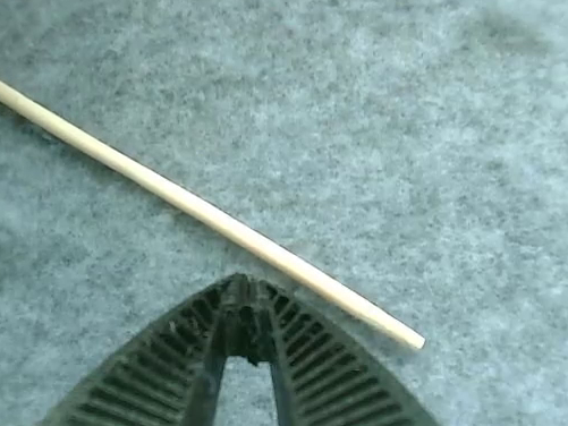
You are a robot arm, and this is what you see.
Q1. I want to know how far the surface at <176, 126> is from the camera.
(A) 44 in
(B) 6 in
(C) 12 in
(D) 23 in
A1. (B)

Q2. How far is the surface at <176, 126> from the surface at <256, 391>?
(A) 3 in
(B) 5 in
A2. (A)

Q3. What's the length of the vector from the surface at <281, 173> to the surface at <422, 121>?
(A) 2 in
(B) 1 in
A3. (A)

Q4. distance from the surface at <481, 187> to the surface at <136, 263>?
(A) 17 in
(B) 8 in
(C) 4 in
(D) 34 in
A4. (C)

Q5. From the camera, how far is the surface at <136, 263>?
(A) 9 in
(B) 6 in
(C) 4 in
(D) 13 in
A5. (B)

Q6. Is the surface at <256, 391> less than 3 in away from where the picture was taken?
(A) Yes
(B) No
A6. (B)

